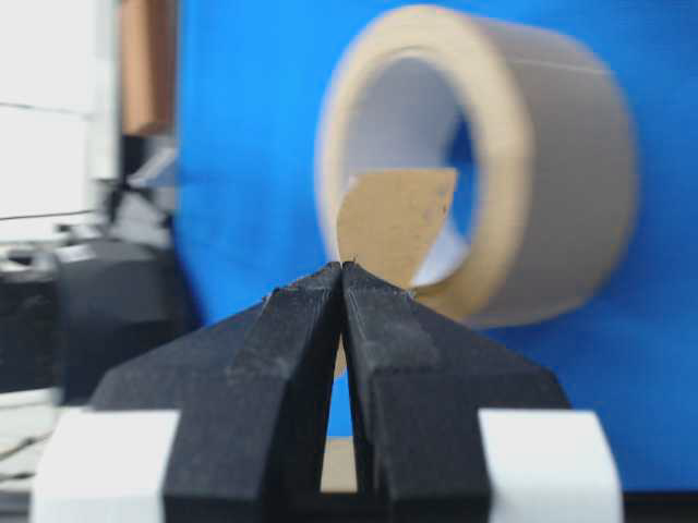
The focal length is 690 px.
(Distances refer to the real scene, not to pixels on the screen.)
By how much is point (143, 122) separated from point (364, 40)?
1.053 feet

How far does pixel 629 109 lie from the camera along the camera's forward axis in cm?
19.7

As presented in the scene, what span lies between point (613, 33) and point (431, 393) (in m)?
0.17

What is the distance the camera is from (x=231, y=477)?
61 millimetres

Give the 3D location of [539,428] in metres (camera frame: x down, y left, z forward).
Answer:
(0.017, -0.020, 0.067)

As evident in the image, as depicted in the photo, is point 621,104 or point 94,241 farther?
point 94,241

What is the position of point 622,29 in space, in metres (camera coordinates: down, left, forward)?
(-0.065, -0.081, 0.196)

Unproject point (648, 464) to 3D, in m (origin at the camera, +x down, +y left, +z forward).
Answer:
(0.059, -0.088, 0.195)

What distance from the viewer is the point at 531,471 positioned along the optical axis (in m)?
0.06

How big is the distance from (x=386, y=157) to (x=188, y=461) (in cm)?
19.9

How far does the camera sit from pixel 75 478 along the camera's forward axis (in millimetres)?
61

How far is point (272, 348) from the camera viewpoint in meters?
0.09

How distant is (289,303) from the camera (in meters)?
0.11

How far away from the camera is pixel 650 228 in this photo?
7.63 inches

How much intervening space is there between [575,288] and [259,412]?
0.15 m

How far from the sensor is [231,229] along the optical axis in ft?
1.40

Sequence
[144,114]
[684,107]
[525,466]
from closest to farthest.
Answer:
[525,466] → [684,107] → [144,114]

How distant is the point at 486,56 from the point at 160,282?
0.38 m

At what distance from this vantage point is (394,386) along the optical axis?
73 mm

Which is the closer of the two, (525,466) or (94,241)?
(525,466)

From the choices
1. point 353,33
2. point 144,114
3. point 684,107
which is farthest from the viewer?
point 144,114

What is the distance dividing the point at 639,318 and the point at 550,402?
5.57 inches
